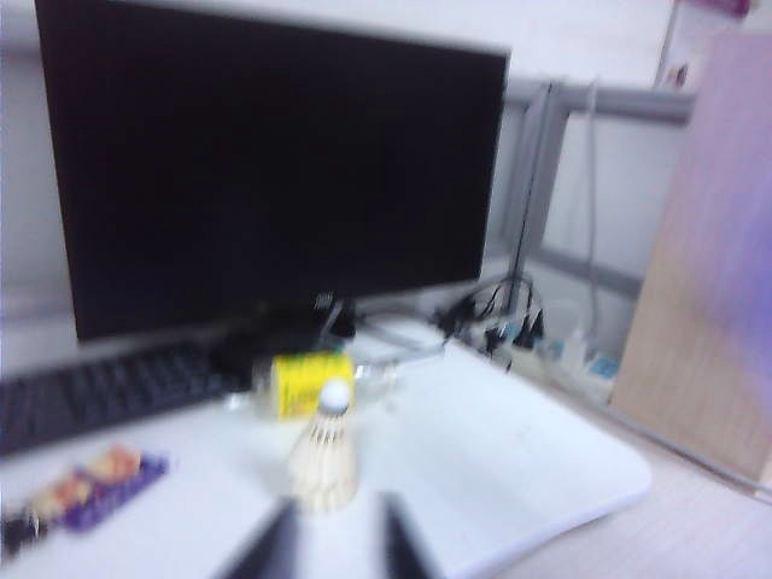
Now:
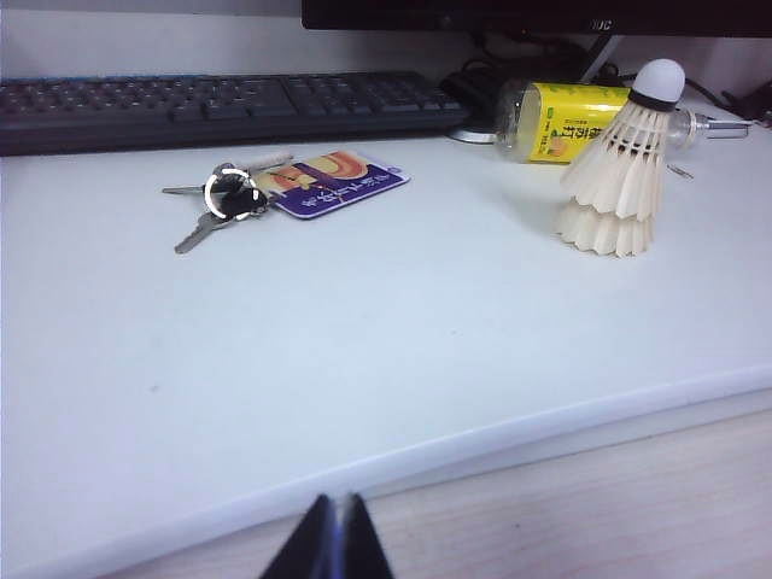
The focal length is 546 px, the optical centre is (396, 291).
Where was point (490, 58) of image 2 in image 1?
[250, 322]
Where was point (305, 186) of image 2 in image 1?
[83, 498]
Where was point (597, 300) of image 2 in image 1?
[313, 560]
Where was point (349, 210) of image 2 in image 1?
[123, 511]
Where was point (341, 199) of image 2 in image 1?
[116, 503]
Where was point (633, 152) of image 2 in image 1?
[326, 442]
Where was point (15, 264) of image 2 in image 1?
out of view
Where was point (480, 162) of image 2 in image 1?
[240, 429]
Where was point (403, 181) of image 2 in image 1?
[172, 468]
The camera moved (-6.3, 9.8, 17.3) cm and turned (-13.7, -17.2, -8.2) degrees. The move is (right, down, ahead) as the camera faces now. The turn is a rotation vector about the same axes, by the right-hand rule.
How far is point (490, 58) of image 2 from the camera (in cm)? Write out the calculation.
Match in image 1: (250, 322)
Lens distortion: small
Without the rotation = (250, 322) rotated by (13.7, 17.2, 8.2) degrees = (423, 182)
Disparity in y = 182 - 58 = 124 px
Pixels from centre = 182 - 291 = -109 px
Depth = (focal length · move down - pixels from centre · move ahead) / disparity = (546 · 9.8 - (-109) · 17.3) / 124 = (5350.8 - (-1885.7)) / 124 = 7236.5 / 124 = 58.4 cm
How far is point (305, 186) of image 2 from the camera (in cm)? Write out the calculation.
Match in image 1: (83, 498)
Lens distortion: small
Without the rotation = (83, 498) rotated by (13.7, 17.2, 8.2) degrees = (270, 316)
Disparity in y = 316 - 186 = 130 px
Pixels from centre = 316 - 291 = 25 px
Depth = (focal length · move down - pixels from centre · move ahead) / disparity = (546 · 9.8 - 25 · 17.3) / 130 = (5350.8 - 432.5) / 130 = 4918.3 / 130 = 37.8 cm
